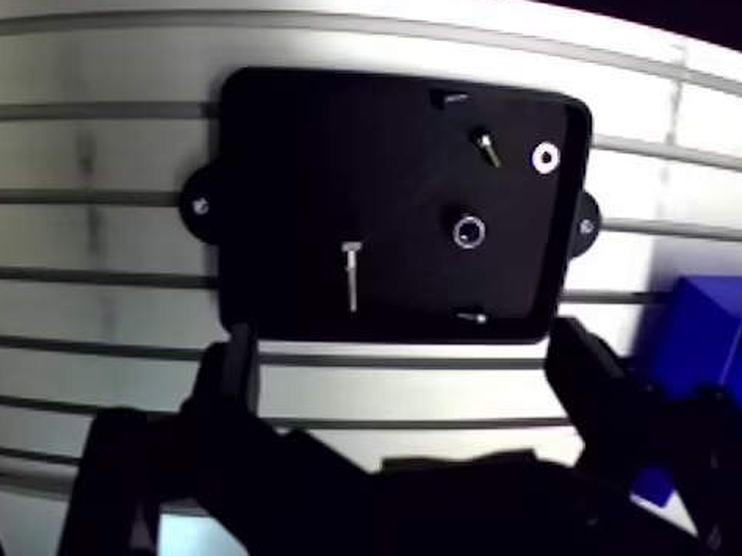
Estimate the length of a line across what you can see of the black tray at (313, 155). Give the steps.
True span ≈ 15.1 cm
Edge pixels: (382, 343), (392, 75)
Span in the image = √((392 − 382)² + (343 − 75)²) = 268 px
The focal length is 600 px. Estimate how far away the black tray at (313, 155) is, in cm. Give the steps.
Depth = focal length × true span / span in the image = 600 × 15.1 / 268 = 33.8 cm
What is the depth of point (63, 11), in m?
0.283
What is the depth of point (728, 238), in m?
0.341
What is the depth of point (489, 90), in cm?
29.2
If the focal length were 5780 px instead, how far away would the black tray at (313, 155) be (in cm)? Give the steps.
Depth = focal length × true span / span in the image = 5780 × 15.1 / 268 = 325.7 cm
